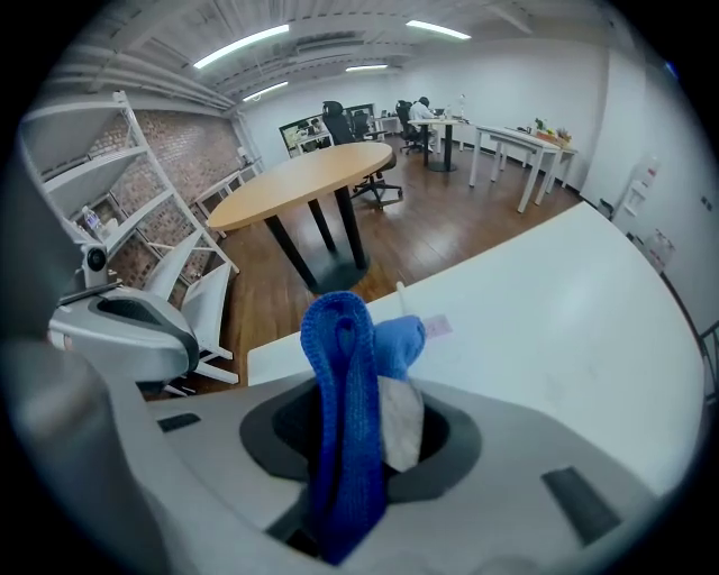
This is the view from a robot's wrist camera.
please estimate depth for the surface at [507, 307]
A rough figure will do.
approximately 14 centimetres
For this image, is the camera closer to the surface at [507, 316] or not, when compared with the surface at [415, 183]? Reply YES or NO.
YES
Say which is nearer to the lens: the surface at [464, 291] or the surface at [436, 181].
the surface at [464, 291]
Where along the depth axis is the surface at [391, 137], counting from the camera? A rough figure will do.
approximately 433 centimetres
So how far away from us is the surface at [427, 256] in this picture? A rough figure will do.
approximately 122 centimetres
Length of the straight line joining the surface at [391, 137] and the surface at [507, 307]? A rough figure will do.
approximately 638 centimetres
